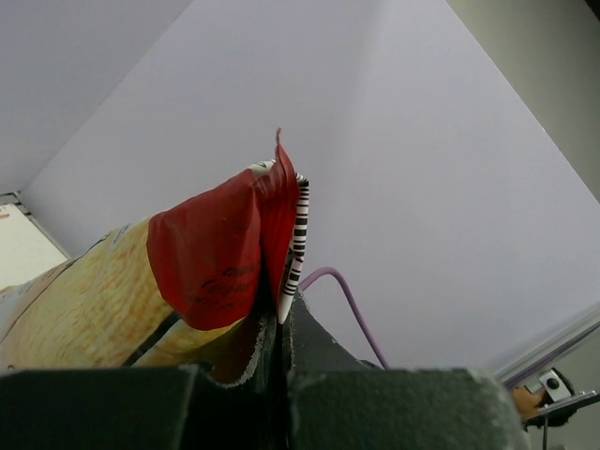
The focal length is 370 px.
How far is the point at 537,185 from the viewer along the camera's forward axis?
2.416ft

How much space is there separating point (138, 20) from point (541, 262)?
926 millimetres

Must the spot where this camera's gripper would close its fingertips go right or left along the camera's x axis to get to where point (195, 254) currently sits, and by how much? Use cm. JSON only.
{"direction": "left", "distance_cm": 2.2}

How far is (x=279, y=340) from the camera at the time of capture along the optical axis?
89 mm

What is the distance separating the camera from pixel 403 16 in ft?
2.30

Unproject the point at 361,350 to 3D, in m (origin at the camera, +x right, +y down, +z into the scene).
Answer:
(0.124, 0.275, 0.821)

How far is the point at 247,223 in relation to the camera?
96 mm

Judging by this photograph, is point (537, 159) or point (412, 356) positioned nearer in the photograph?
point (537, 159)

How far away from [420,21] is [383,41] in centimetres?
7.8

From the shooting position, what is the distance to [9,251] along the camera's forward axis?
2.284 ft

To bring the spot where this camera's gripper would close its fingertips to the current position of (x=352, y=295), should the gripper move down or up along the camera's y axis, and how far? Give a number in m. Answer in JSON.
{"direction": "down", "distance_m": 0.126}

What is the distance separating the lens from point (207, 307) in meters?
0.10

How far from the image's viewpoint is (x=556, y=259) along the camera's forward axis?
761mm

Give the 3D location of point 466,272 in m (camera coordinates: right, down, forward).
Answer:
(0.345, 0.095, 0.783)

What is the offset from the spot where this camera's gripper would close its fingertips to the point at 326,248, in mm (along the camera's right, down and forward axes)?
(53, 21, 647)

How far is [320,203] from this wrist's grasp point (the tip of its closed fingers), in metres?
0.64

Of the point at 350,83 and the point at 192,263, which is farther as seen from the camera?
the point at 350,83

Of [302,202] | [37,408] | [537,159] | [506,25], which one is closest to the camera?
[37,408]

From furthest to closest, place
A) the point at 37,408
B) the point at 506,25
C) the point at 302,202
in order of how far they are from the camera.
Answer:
the point at 506,25, the point at 302,202, the point at 37,408

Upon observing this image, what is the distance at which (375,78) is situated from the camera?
0.73m

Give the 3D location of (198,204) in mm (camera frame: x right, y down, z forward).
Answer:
(-31, -7, 104)

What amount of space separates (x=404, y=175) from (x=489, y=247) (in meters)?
0.24

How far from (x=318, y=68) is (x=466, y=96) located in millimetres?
299

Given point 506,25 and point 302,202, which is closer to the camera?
point 302,202

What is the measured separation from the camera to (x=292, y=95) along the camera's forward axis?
0.75 metres

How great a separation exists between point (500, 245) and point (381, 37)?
49.0 cm

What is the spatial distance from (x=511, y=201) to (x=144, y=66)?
81.3cm
